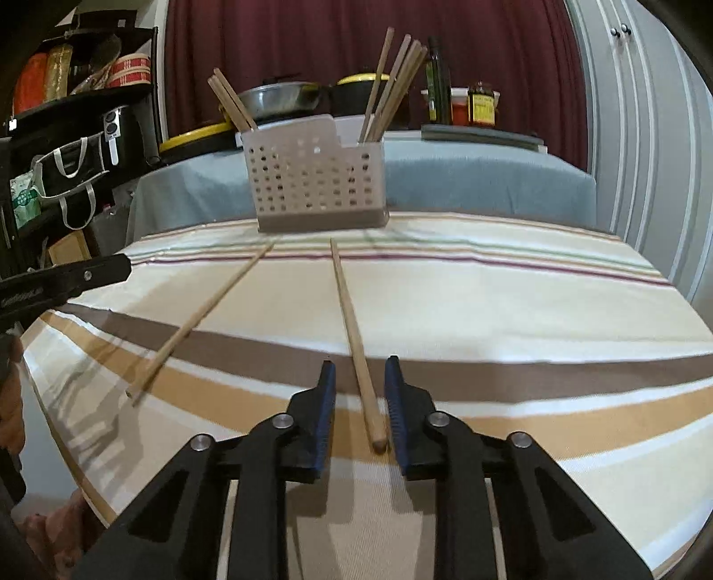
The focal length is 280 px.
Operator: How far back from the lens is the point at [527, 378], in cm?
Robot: 12.2 cm
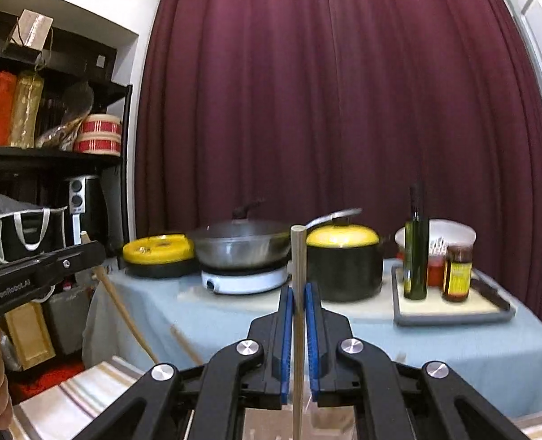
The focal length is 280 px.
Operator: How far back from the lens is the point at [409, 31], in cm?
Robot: 78.6 cm
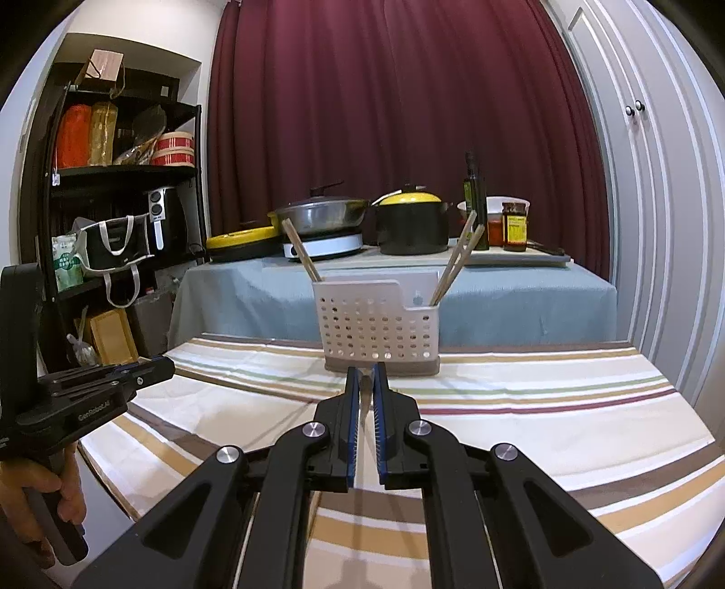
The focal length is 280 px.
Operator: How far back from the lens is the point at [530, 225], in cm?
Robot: 90.4 cm
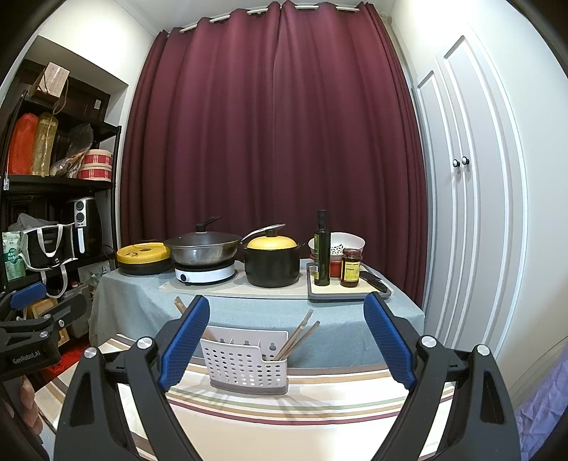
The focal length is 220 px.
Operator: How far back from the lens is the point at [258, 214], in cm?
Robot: 117.6 cm
